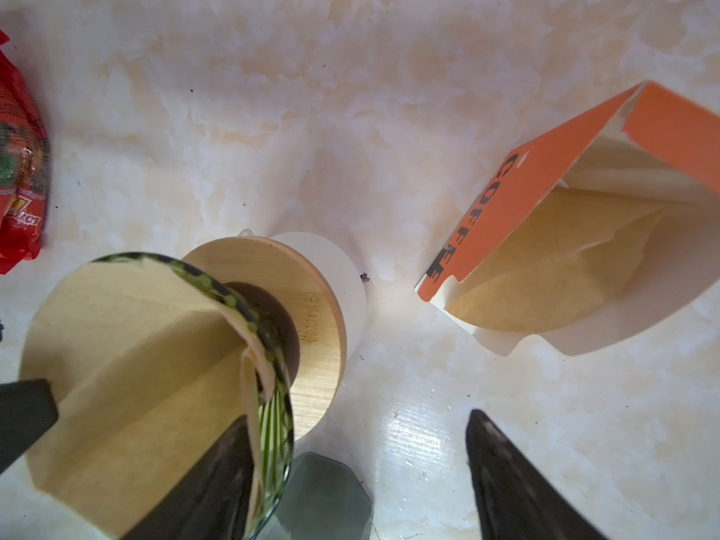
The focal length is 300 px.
> Looking at this photo, what's the depth of the point at (315,418), in cm?
14.5
> i need the depth for the point at (584,445)
Measure in cm.
21.9
> Is the filter box at (547,187) nearer to the point the photo was taken from than the point at (717,408)?
yes
